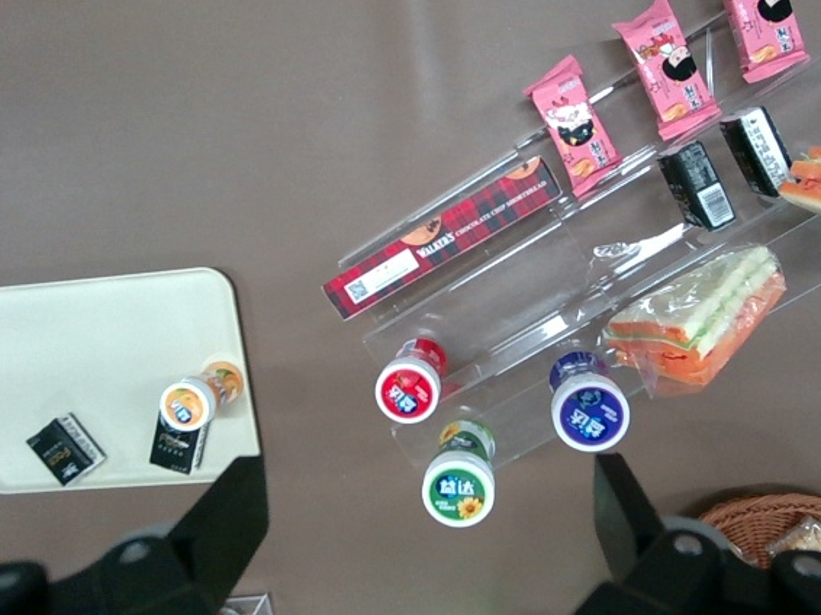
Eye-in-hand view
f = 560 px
left or right of the gripper, the sandwich located at (682, 331)?
=> right
By how much should the gripper move forward to bring its tips level with the sandwich located at (682, 331)?
=> around 0.203 m
